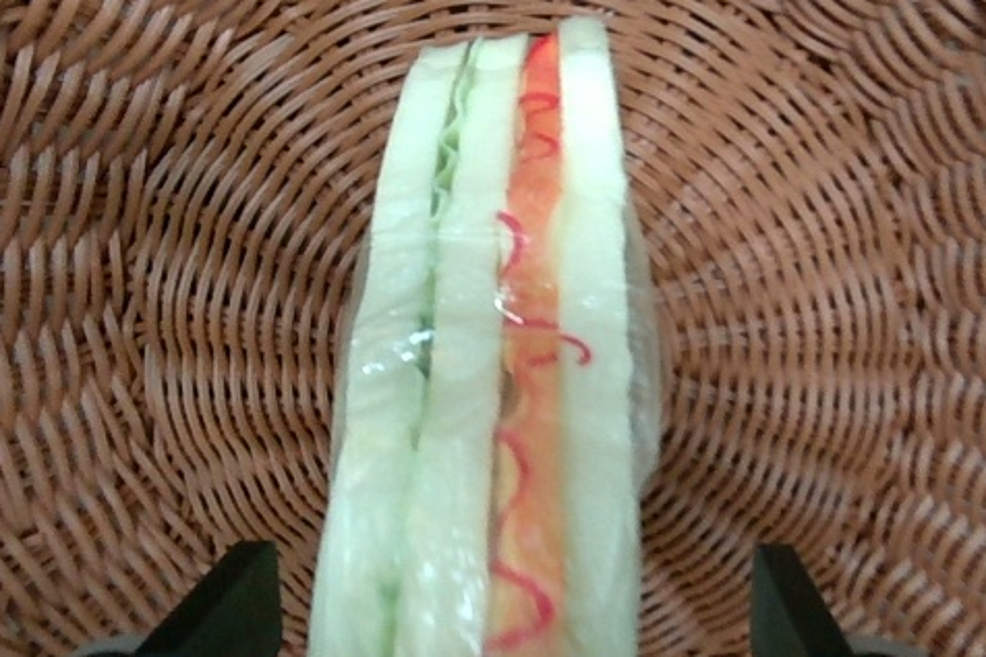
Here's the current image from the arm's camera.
remaining end effector advance to the basket at x=908, y=206?
Approximately 6.0 centimetres
Need to align with the basket at x=908, y=206: what's my horizontal and vertical correction?
Right: 9.9 centimetres, up: 6.8 centimetres
Before grasping, in my camera's picture, do I need to go up or down to point straight at the sandwich at x=489, y=413?
Up
